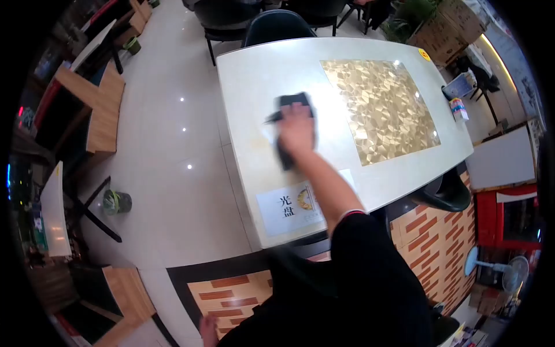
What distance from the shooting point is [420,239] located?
1.207 metres

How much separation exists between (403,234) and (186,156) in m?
1.979

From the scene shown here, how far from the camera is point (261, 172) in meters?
0.491

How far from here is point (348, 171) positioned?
49.7 cm

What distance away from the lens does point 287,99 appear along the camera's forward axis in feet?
1.652

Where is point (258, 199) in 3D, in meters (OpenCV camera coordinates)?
(-0.055, 0.063, 0.487)

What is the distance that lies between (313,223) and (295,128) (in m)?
0.265

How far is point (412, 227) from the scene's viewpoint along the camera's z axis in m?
1.232

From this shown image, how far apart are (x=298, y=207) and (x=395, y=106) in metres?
0.536

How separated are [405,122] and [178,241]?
1.851 meters

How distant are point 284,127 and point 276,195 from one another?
188mm

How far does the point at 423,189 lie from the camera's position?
2.009ft

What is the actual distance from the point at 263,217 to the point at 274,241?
0.074m

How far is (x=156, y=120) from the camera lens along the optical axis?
3.835 ft

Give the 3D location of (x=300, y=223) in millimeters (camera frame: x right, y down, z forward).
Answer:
(61, 127, 477)

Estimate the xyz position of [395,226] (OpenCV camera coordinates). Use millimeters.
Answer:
(1001, 425, 1241)

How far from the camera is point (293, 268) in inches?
21.20

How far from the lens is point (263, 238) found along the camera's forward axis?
46.7 centimetres
